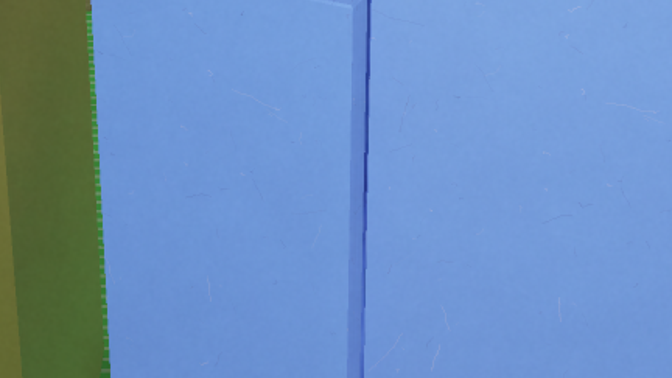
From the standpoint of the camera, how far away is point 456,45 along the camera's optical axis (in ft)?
2.736

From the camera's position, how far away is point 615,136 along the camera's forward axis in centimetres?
85.7

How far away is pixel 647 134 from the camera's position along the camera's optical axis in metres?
0.857

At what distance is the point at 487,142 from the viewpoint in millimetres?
857

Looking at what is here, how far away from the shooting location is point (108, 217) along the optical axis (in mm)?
915

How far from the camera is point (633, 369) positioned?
3.006 feet

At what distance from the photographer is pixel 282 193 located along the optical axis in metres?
0.870

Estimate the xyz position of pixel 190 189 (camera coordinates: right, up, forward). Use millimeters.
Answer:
(-60, 0, 889)

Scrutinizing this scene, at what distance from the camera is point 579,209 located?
874 mm

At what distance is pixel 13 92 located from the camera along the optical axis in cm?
227.2
